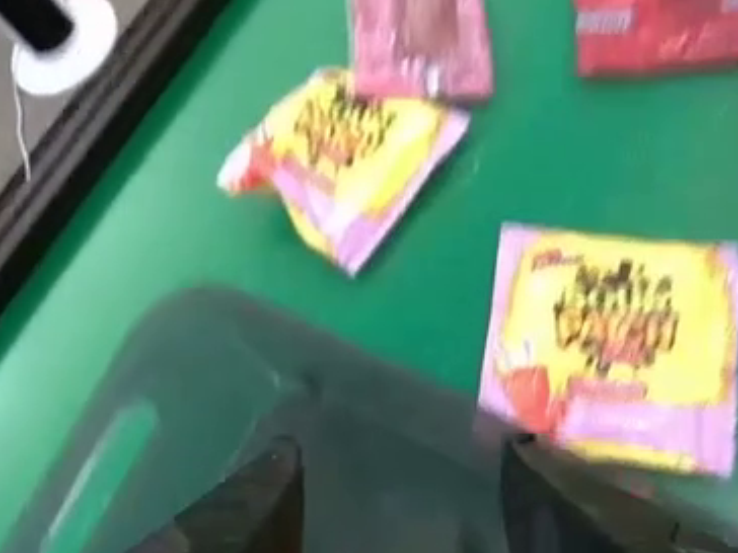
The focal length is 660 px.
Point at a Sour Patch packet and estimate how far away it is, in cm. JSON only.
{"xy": [611, 357], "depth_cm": 22.1}
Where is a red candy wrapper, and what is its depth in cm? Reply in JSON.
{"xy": [655, 23], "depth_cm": 25.8}
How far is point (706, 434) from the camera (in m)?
0.208
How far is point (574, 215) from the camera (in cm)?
24.8
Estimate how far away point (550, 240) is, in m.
0.242
